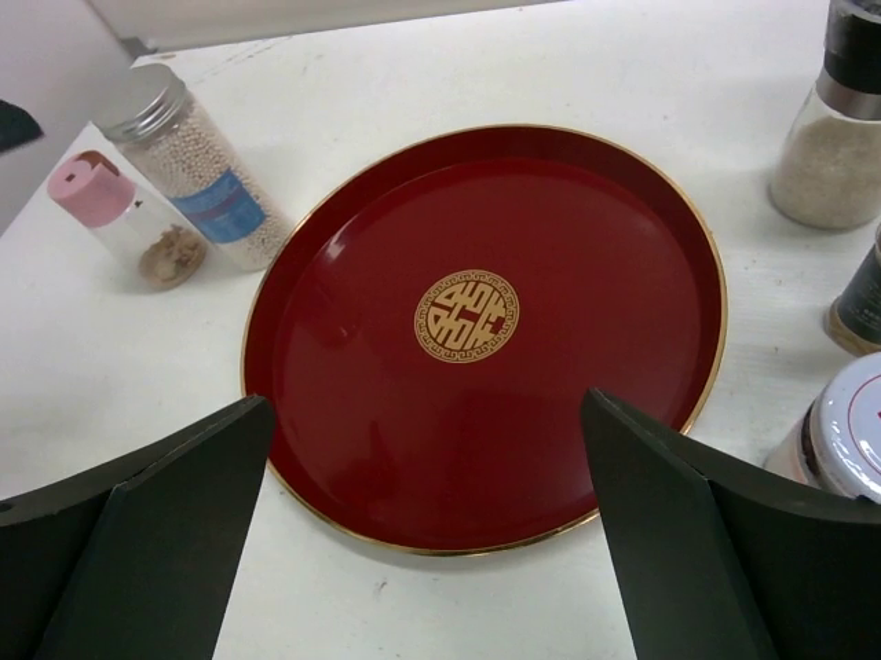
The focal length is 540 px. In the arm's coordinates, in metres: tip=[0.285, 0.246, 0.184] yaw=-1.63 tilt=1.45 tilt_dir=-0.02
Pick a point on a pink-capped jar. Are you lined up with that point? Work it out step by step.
Pink-capped jar: at (152, 239)
Where the gripper would land, going straight down: (522, 529)
Error right in the image ≈ -0.267 m
Error up in the image ≈ 0.230 m
Image right, in the arm's axes = (cos(yaw), sin(yaw)) = (cos(-1.63), sin(-1.63)) = (-0.059, -0.998)
Image up, in the arm's axes = (-sin(yaw), cos(yaw)) = (0.998, -0.059)
Move = error right × image right + error up × image up = -0.267 × (-0.059, -0.998) + 0.230 × (0.998, -0.059) = (0.245, 0.253) m
New position = tip + move = (0.285, 0.246) + (0.245, 0.253) = (0.530, 0.499) m
Distance to move = √(0.245² + 0.253²) = 0.352 m
Lined up (within 0.02 m)? 0.352 ≥ 0.02, so no
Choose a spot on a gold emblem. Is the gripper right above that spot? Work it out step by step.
Gold emblem: at (470, 312)
Where the gripper would land, going straight down: (522, 529)
Error right in the image ≈ -0.023 m
Error up in the image ≈ 0.140 m
Image right, in the arm's axes = (cos(yaw), sin(yaw)) = (cos(-1.63), sin(-1.63)) = (-0.059, -0.998)
Image up, in the arm's axes = (-sin(yaw), cos(yaw)) = (0.998, -0.059)
Move = error right × image right + error up × image up = -0.023 × (-0.059, -0.998) + 0.140 × (0.998, -0.059) = (0.141, 0.015) m
New position = tip + move = (0.285, 0.246) + (0.141, 0.015) = (0.426, 0.261) m
Distance to move = √(0.141² + 0.015²) = 0.142 m
Lined up (within 0.02 m)? 0.142 ≥ 0.02, so no
